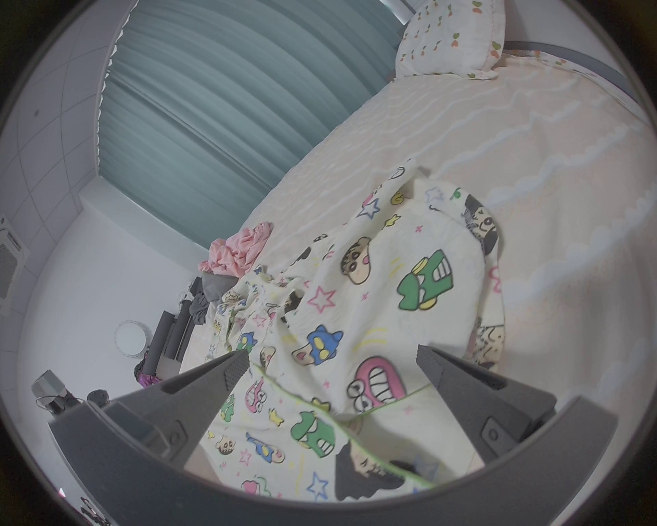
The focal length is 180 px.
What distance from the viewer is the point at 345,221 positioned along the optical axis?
26.2cm

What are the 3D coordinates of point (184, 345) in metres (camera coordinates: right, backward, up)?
(-1.837, -1.755, -1.056)

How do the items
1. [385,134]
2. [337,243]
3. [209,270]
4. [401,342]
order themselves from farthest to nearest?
1. [209,270]
2. [385,134]
3. [337,243]
4. [401,342]

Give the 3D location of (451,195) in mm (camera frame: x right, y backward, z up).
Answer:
(118, -141, 64)

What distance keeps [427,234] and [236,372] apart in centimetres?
15.6

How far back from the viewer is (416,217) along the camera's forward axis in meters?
0.149

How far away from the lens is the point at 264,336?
252mm

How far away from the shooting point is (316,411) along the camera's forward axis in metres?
0.112

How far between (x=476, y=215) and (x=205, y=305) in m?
0.992

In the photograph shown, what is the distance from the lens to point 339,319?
0.145 metres

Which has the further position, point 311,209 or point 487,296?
point 311,209

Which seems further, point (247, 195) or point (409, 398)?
point (247, 195)

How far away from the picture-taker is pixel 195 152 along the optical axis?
1258mm

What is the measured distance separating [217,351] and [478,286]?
20.59 inches

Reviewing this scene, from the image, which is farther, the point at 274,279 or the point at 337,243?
the point at 274,279

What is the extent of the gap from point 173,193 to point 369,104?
2.244 meters

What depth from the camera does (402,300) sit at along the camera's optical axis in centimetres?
11.7

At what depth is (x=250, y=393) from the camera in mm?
202

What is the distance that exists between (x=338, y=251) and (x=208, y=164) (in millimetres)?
1919

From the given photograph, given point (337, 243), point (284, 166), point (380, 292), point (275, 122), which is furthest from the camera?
point (284, 166)

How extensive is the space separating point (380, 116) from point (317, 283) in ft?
1.782

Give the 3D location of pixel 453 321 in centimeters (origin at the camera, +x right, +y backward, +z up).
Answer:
(6.9, -8.1, -3.2)

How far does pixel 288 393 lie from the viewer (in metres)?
0.146
